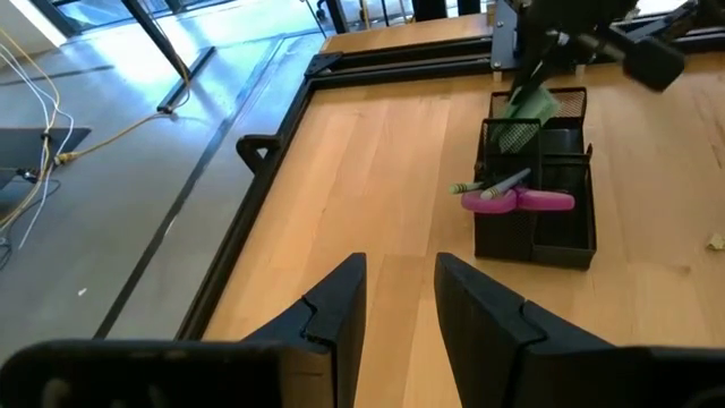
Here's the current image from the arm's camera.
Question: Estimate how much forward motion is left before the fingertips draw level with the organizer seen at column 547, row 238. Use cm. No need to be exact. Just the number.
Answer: 23

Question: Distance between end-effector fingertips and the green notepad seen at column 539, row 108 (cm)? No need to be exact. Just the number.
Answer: 32

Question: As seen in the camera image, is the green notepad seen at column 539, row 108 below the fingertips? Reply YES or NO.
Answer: NO

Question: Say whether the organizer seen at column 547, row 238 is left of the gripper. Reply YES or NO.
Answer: NO

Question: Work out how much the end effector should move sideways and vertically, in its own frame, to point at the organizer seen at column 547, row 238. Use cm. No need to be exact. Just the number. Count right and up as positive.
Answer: 17, -10

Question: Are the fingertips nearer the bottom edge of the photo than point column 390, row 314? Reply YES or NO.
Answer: NO

